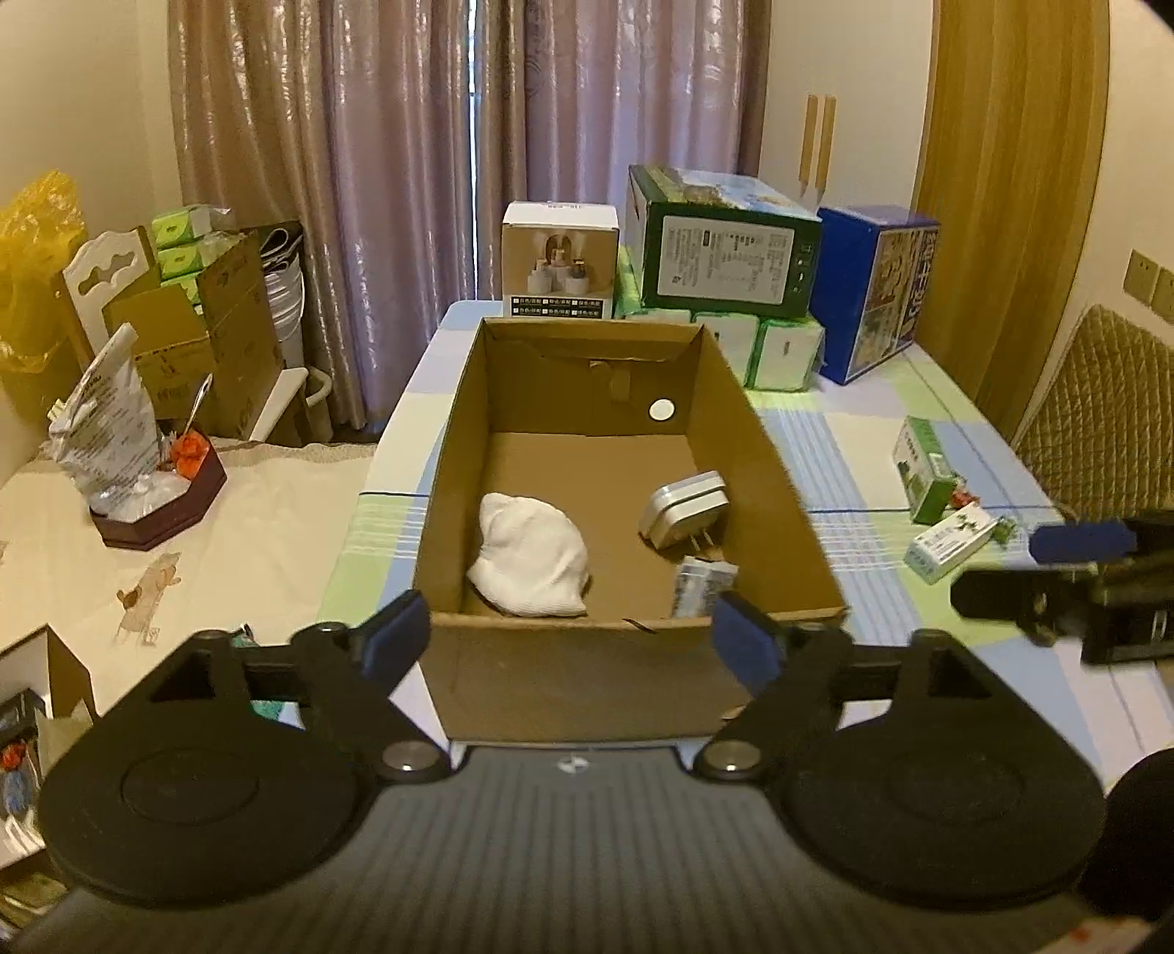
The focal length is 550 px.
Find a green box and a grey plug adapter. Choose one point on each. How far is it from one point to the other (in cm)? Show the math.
Green box: at (722, 246), depth ~ 55.3 cm
Grey plug adapter: at (684, 508), depth ~ 40.6 cm
Offset in the image plane ~ 28.4 cm
Depth offset = 55.3 - 40.6 = 14.7 cm
Straight-line distance = sqrt(offset in the image plane**2 + depth offset**2) = sqrt(28.4**2 + 14.7**2) = 32.0 cm
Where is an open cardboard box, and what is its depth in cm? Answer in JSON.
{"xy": [764, 470], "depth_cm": 35.6}
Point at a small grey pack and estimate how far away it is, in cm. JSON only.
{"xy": [701, 588], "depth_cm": 38.0}
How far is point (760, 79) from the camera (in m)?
1.21
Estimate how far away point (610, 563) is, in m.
0.43
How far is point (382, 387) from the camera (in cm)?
180.7
